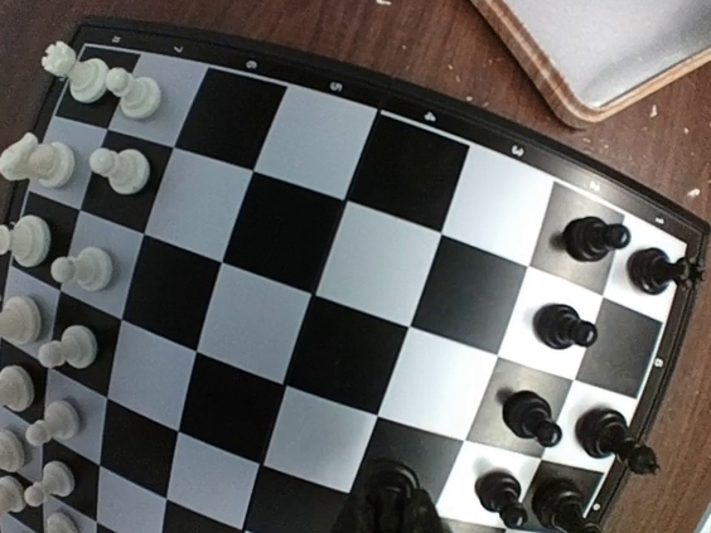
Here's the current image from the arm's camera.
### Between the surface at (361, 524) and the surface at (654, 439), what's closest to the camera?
surface at (361, 524)

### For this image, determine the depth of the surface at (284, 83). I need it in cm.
13.5

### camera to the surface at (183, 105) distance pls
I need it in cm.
13.6

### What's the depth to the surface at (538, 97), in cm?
14.9

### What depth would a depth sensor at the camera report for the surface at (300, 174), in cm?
13.5

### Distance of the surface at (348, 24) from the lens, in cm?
15.1

